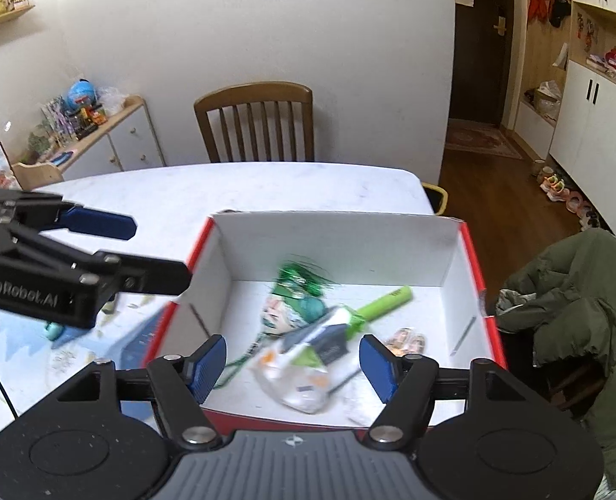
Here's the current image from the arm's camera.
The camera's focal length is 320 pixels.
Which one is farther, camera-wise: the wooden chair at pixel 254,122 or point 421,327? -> The wooden chair at pixel 254,122
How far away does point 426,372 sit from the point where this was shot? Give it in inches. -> 3.4 in
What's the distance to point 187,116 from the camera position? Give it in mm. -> 1242 mm
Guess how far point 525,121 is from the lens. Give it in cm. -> 213.6 cm
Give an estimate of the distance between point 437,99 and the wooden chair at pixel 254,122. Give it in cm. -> 73.7 cm
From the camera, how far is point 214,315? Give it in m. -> 0.350 m
